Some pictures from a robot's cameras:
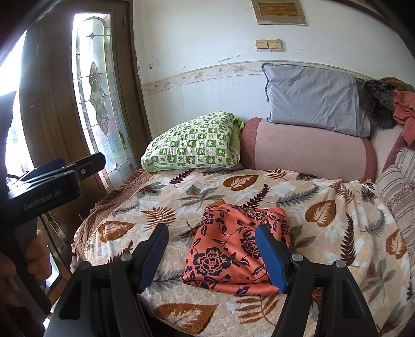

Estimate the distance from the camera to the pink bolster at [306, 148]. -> About 66.1 cm
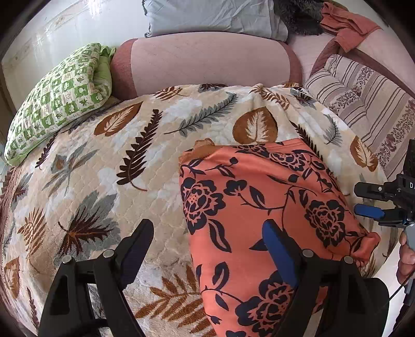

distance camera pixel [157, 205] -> About 23.0 cm
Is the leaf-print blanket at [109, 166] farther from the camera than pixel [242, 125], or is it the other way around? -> Pixel [242, 125]
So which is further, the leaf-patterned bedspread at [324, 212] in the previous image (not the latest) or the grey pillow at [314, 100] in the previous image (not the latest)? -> The grey pillow
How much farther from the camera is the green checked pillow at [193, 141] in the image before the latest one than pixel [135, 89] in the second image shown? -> 29.8 cm
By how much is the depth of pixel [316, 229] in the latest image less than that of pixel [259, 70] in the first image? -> 63.4 cm
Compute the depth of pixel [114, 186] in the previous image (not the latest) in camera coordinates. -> About 107.5 cm
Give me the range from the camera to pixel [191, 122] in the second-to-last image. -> About 86.7 cm
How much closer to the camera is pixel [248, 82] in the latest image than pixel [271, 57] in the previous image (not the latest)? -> 18.3 cm
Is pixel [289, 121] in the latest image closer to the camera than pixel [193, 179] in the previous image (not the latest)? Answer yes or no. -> Yes
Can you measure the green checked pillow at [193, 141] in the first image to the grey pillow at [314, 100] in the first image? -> About 68.6 cm
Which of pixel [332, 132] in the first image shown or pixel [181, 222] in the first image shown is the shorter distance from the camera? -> Pixel [181, 222] in the first image shown
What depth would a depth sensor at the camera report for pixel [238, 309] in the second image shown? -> About 10.5 cm
